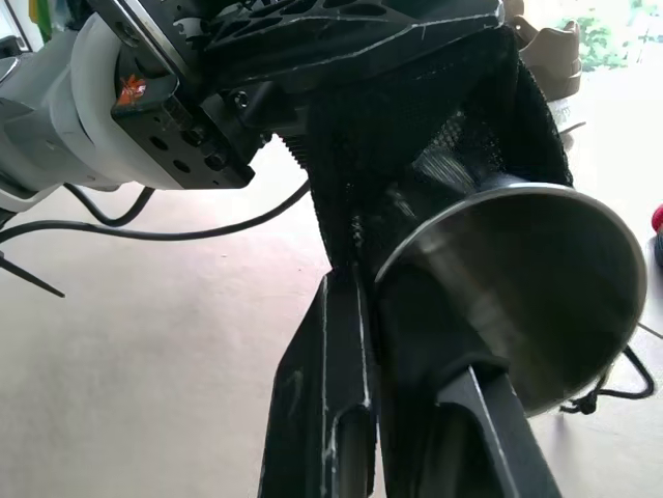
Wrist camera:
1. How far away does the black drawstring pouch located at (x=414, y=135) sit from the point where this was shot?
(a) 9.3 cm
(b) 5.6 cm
(a)
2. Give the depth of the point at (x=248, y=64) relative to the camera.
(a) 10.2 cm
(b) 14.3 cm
(a)
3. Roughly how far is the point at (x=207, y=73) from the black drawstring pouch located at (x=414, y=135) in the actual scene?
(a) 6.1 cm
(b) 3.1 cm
(a)
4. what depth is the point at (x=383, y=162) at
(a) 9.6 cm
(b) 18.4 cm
(a)
